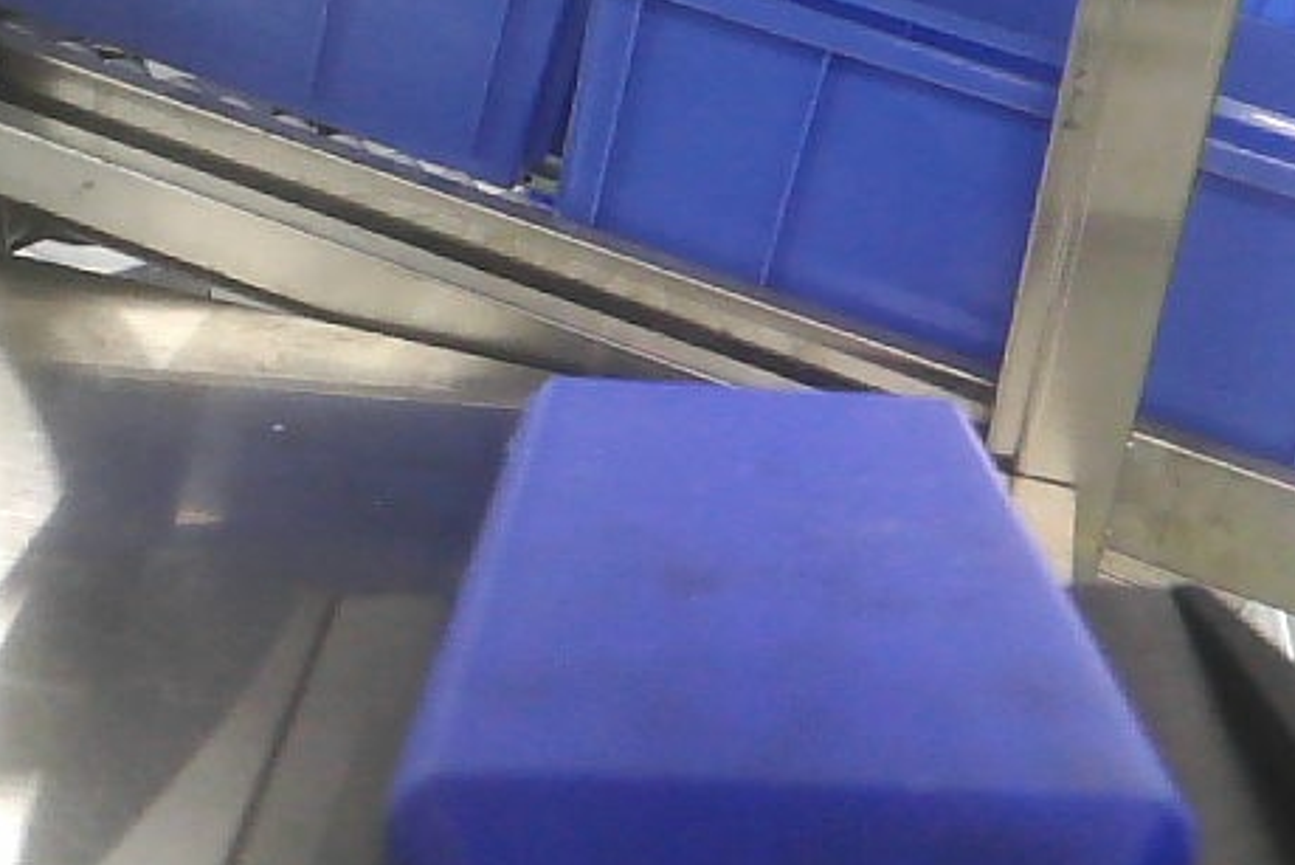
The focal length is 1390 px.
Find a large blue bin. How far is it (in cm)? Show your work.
Pixel: (775, 748)
Opposite edges: (423, 704), (1124, 704)
Apparent size = 1124 − 423 = 701 px
True size ≈ 3.9 cm
Depth = focal length × true size ÷ apparent size = 1390 × 3.9 ÷ 701 = 7.7 cm
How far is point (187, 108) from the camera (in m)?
0.750
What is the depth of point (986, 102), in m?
0.677
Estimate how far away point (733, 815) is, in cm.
7.2
